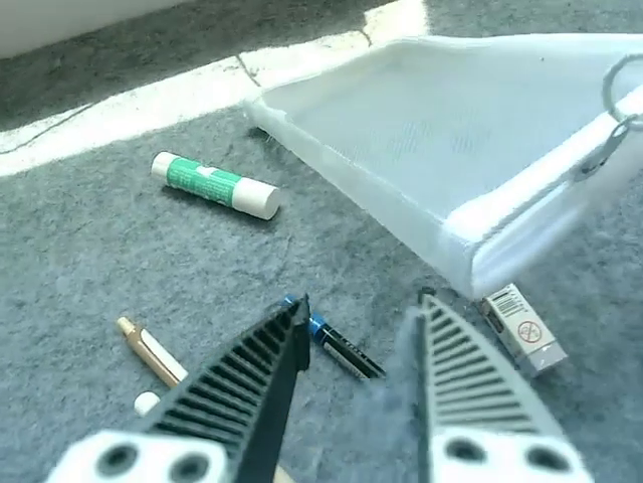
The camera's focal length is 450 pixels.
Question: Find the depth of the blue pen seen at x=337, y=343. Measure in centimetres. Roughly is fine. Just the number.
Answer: 22

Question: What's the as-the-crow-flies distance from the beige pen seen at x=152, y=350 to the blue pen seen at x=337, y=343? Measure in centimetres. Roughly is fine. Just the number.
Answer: 9

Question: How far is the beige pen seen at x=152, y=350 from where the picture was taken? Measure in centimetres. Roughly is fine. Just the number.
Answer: 22

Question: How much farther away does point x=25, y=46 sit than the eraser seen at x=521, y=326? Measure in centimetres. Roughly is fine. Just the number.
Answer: 18

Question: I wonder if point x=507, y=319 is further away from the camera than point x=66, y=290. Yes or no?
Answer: no

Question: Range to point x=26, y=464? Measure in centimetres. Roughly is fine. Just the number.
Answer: 21

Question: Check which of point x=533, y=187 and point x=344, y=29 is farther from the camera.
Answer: point x=344, y=29

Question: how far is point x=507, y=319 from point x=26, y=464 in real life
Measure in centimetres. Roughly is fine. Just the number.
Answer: 23

